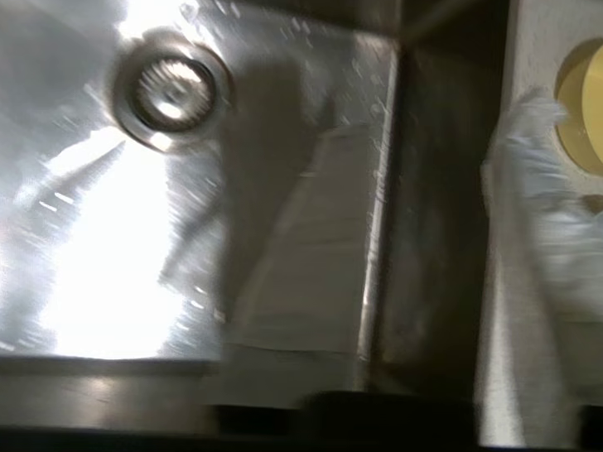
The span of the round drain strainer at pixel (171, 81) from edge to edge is 11.0cm.
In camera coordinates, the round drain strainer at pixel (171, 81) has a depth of 55.6cm.
